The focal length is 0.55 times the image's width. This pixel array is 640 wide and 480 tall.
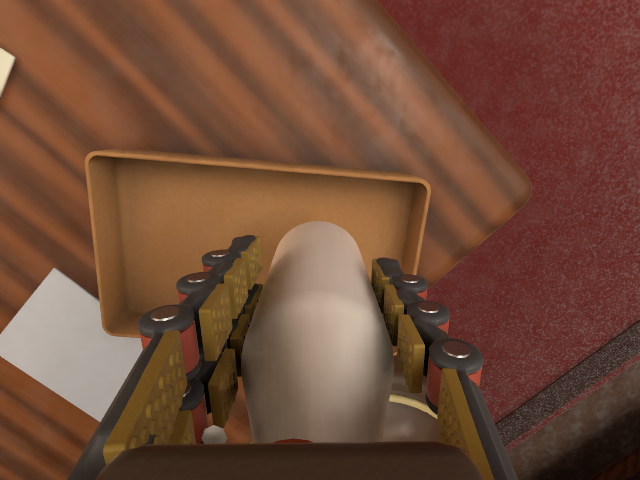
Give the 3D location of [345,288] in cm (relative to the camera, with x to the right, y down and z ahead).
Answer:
(1.0, 1.9, 14.1)

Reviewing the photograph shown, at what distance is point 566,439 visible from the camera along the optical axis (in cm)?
100.5

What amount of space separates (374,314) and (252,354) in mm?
47

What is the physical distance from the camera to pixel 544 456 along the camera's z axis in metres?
1.023

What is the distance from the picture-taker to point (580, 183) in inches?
30.49

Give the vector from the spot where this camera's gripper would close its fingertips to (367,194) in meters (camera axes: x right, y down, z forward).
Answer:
(0.049, -0.070, 0.194)

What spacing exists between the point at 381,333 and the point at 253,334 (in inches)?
1.83

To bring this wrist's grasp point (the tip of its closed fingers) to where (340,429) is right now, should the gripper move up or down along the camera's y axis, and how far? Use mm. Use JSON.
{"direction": "down", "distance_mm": 24}

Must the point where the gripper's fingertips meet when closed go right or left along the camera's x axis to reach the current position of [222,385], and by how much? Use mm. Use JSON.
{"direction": "left", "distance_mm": 30}

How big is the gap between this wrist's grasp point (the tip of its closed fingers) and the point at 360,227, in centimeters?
21.2

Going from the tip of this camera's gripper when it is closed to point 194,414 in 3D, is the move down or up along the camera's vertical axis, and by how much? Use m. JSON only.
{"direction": "down", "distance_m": 0.028}

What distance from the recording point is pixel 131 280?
0.387 metres

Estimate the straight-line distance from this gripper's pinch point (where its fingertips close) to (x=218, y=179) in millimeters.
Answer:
229

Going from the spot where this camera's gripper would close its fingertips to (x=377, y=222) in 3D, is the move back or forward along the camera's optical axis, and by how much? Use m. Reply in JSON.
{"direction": "forward", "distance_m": 0.202}

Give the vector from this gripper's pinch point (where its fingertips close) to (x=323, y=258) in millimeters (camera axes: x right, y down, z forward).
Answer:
(3, -16, 2)

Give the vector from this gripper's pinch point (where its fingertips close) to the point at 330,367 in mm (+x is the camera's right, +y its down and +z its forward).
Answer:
(5, 13, -61)

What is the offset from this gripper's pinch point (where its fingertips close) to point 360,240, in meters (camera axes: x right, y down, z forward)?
(0.044, -0.024, 0.208)

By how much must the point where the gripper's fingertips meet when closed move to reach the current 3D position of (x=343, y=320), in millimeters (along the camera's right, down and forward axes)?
(10, 3, -45)

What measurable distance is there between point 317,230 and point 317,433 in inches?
5.42

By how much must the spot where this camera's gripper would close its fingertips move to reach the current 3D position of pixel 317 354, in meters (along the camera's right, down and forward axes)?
(0.001, 0.011, -0.058)
